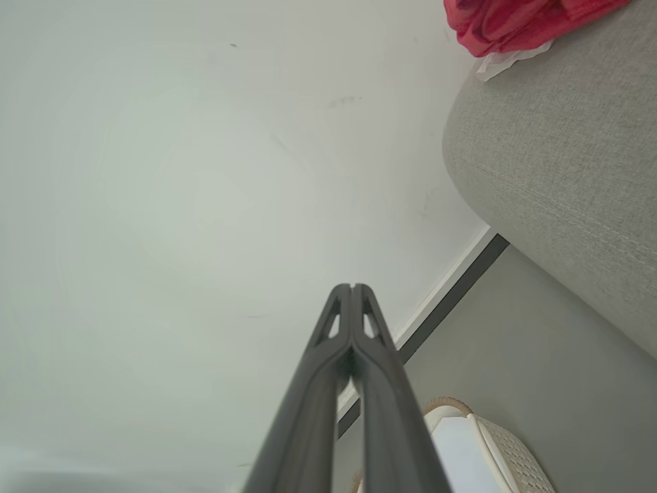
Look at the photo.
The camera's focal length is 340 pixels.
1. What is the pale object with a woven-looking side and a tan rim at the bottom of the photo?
It looks like a basket or bin with a woven-patterned side.
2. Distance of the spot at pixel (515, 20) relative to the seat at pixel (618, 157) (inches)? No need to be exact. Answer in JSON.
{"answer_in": 5}
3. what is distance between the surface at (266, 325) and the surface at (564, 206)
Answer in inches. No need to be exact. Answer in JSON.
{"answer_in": 23}
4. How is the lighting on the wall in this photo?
Bright and fairly even
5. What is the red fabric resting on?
The grey upholstered furniture
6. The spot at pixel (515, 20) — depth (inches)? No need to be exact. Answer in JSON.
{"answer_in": 9}
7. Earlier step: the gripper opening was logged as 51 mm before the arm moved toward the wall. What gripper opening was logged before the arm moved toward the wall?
The logged gripper opening was 51 mm.
